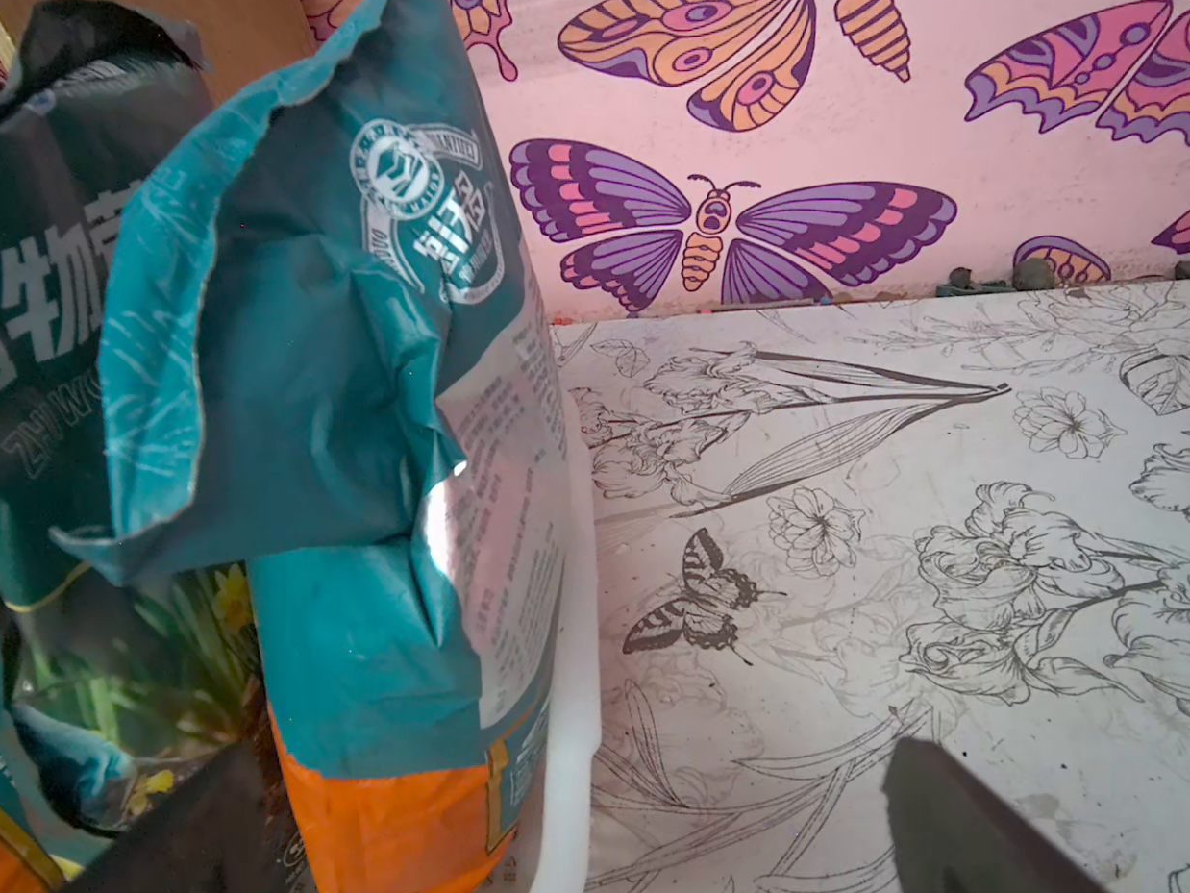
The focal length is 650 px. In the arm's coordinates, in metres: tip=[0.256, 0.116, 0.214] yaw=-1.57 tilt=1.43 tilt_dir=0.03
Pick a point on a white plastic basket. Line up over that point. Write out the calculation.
White plastic basket: at (571, 747)
Where the gripper would land: below the image
Error right in the image ≈ -0.023 m
Error up in the image ≈ 0.062 m
Image right, in the arm's axes = (cos(yaw), sin(yaw)) = (cos(-1.57), sin(-1.57)) = (0.001, -1.000)
Image up, in the arm's axes = (-sin(yaw), cos(yaw)) = (1.000, 0.001)
Move = error right * image right + error up * image up = -0.023 * (0.001, -1.000) + 0.062 * (1.000, 0.001) = (0.062, 0.023) m
New position = tip + move = (0.256, 0.116) + (0.062, 0.023) = (0.318, 0.139) m
Distance to move = sqrt(0.062^2 + 0.023^2) = 0.066 m
Lined up already (within 0.02 m)? 0.066 >= 0.02, so no
